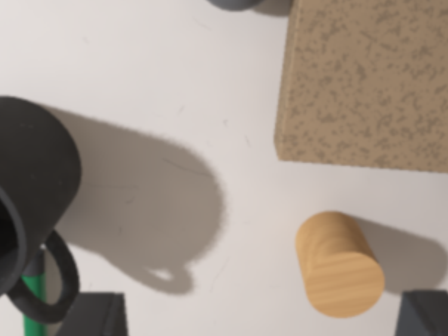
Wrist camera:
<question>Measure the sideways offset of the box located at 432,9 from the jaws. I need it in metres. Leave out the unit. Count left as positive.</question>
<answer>-0.078</answer>
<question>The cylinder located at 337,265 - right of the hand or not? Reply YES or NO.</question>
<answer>YES.</answer>
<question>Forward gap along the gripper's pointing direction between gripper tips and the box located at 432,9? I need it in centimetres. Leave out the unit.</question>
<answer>13.3</answer>
